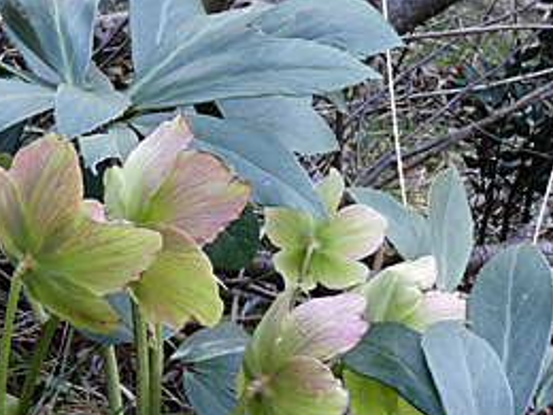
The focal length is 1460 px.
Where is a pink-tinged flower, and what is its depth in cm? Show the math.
Location: (177, 218)
Endpoints: (169, 122), (183, 324)
Size in pixels = √((183 - 169)² + (324 - 122)²) = 202 px
Physical size ≈ 7.9 cm
Depth = focal length × physical size / size in pixels = 1460 × 7.9 / 202 = 57.1 cm
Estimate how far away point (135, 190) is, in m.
0.57
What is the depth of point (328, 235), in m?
0.67
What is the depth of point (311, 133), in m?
0.67
